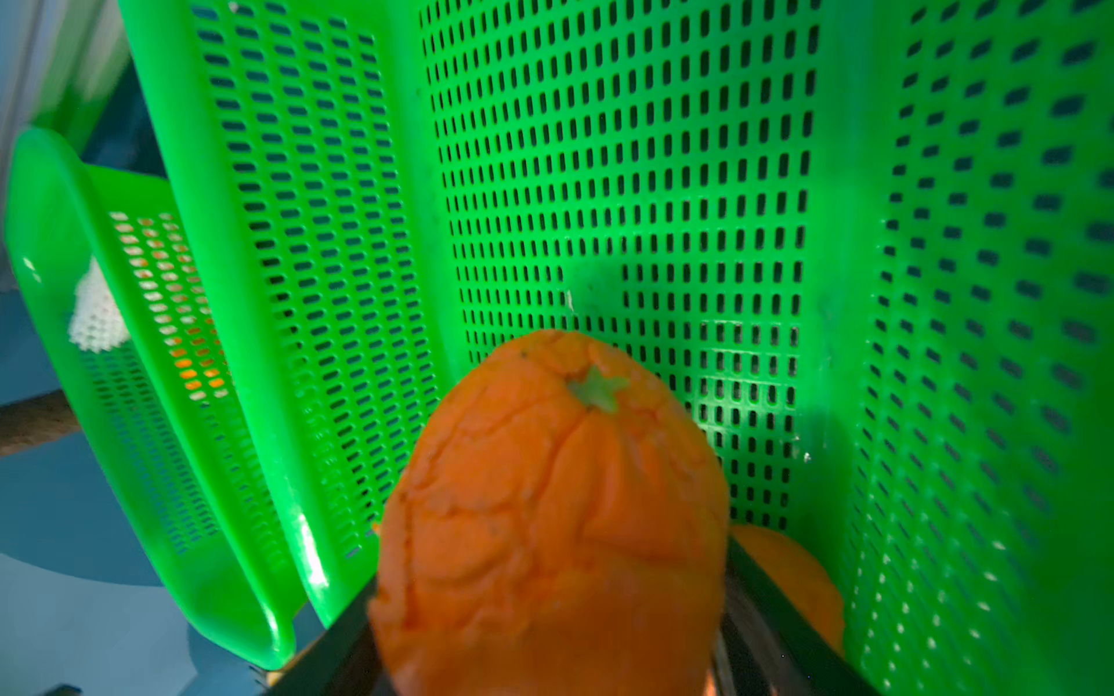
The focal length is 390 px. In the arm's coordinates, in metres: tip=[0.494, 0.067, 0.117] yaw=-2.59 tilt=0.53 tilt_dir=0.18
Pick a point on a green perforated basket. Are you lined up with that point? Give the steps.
Green perforated basket: at (798, 194)
Where the gripper would land: (662, 390)
Error right in the image ≈ 0.042 m
Error up in the image ≈ 0.079 m
Image right, in the arm's axes = (cos(yaw), sin(yaw)) = (cos(-2.59), sin(-2.59)) = (-0.852, -0.524)
Image up, in the arm's axes = (-sin(yaw), cos(yaw)) = (0.524, -0.852)
Move = error right * image right + error up * image up = 0.042 * (-0.852, -0.524) + 0.079 * (0.524, -0.852) = (0.006, -0.089) m
Goal = tip + move = (0.494, 0.067) + (0.006, -0.089) = (0.500, -0.022) m
Distance to move = sqrt(0.006^2 + (-0.089)^2) = 0.089 m
Lined up (within 0.02 m)? 0.089 >= 0.02, so no
